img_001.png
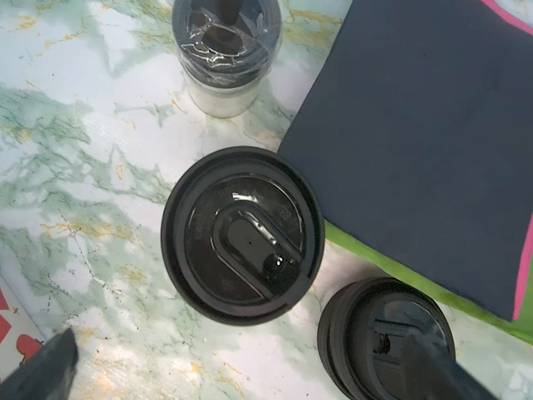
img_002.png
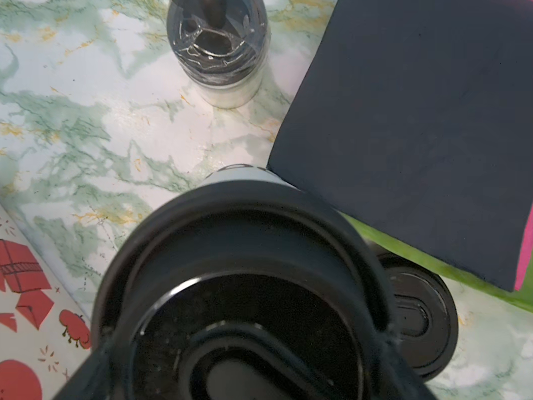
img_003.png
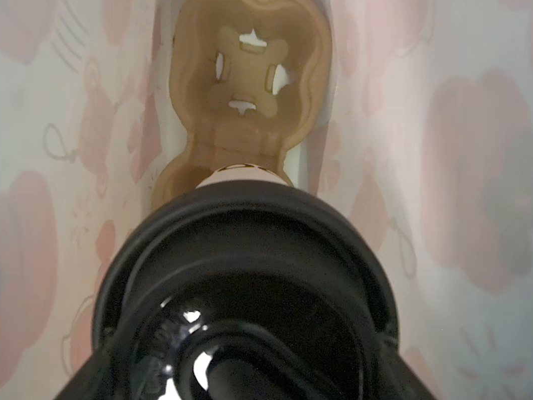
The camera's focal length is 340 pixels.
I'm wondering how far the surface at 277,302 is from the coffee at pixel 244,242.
Roughly 0.6 inches.
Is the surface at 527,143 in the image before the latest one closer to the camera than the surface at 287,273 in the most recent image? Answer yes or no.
No.
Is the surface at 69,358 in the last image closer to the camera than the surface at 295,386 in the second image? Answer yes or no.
No.
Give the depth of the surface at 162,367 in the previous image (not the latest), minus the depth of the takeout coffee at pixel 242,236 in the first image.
-3.3 inches.
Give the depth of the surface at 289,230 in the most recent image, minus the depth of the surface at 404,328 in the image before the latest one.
-7.2 inches.
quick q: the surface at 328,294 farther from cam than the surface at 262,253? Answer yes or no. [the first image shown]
Yes.
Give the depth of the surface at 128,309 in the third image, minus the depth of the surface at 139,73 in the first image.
-7.6 inches.
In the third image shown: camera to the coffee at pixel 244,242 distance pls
Roughly 3.2 inches.
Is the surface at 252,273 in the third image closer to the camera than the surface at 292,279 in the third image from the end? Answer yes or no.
Yes.
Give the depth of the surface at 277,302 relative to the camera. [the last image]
Roughly 3.3 inches.
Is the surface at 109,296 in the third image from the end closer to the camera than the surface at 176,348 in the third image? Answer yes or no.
No.
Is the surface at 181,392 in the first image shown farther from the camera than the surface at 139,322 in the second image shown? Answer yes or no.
Yes.
